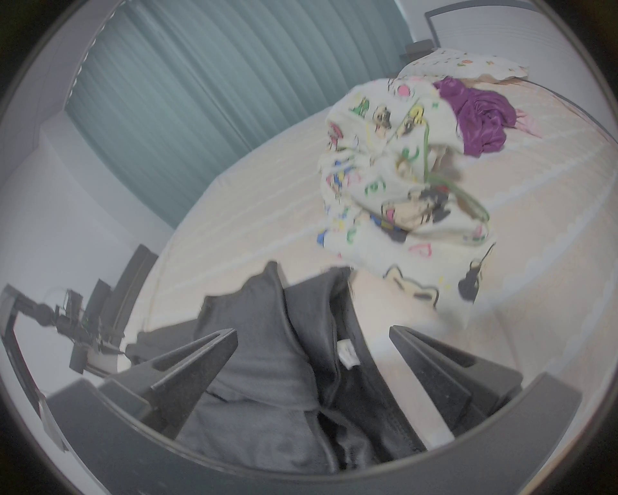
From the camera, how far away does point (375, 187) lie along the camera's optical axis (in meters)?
0.129

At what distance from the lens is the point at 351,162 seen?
0.654ft

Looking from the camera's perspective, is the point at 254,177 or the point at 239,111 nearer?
the point at 254,177

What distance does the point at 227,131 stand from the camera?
1.194 meters

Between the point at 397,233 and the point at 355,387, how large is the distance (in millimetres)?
130

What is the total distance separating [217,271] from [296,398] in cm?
25.9

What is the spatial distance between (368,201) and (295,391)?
0.161 metres

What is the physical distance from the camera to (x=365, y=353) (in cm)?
10.9

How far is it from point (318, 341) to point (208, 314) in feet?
0.560

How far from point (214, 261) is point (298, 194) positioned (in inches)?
8.47

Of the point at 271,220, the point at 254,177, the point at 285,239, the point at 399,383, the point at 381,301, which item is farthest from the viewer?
the point at 254,177

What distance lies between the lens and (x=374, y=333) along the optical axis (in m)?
0.116

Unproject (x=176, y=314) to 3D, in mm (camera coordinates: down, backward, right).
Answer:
(138, -280, -278)

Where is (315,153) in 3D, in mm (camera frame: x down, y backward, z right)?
(-240, -390, 18)

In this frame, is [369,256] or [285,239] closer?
[369,256]

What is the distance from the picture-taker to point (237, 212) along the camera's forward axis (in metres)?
0.406

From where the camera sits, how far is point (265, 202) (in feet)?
1.152

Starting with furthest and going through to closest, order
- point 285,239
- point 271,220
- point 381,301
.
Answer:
point 271,220 → point 285,239 → point 381,301

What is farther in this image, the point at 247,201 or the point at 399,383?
the point at 247,201

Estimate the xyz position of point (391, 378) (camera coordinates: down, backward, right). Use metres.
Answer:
(0.090, -0.090, 0.057)

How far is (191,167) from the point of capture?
1.408m

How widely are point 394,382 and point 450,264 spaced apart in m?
0.096

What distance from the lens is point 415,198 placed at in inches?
4.33
